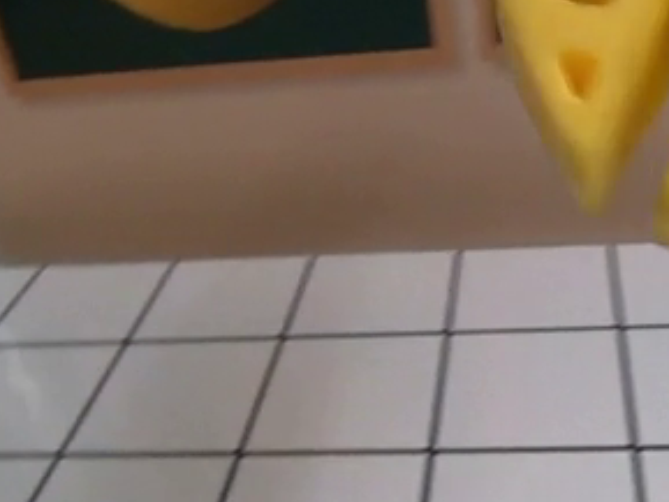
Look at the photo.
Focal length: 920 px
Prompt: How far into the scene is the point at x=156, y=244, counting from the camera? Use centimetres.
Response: Roughly 75.7 cm.

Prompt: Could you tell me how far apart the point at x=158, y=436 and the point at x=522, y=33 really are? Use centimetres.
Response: Roughly 41.2 cm.

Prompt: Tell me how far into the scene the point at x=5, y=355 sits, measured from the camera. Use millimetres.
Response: Roughly 590 mm.

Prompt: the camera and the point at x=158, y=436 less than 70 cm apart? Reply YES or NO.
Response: YES.

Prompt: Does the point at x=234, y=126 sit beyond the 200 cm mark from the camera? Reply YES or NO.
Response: NO.

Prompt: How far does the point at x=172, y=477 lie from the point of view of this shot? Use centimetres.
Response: Roughly 46.7 cm.

